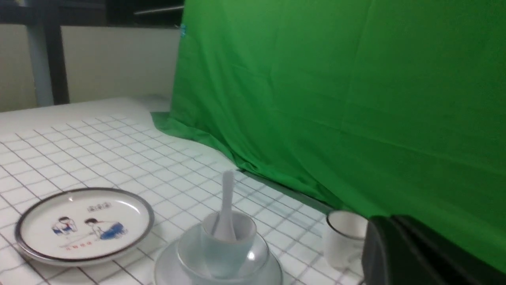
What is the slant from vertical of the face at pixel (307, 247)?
90°
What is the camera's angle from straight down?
68°
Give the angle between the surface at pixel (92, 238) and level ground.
1°
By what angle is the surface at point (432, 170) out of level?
90°
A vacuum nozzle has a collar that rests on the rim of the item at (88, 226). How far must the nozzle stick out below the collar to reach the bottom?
1.7 cm
